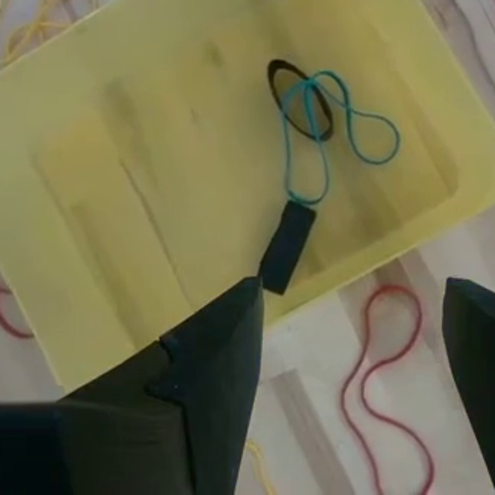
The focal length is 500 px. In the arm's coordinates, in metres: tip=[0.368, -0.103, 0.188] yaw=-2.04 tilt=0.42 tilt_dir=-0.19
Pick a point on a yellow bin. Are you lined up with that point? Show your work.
Yellow bin: at (110, 146)
Spot straight below the gripper: (371, 264)
Error right in the picture ≈ -0.165 m
Error up in the picture ≈ 0.074 m
Picture right, in the arm's axes = (cos(yaw), sin(yaw)) = (cos(-2.04), sin(-2.04)) = (-0.452, -0.892)
Picture up, in the arm's axes = (-sin(yaw), cos(yaw)) = (0.892, -0.452)
Move = error right × picture right + error up × picture up = -0.165 × (-0.452, -0.892) + 0.074 × (0.892, -0.452) = (0.141, 0.114) m
New position = tip + move = (0.368, -0.103) + (0.141, 0.114) = (0.509, 0.011) m
Length of the move = √(0.141² + 0.114²) = 0.181 m
Lined up (within 0.02 m)? 0.181 ≥ 0.02, so no
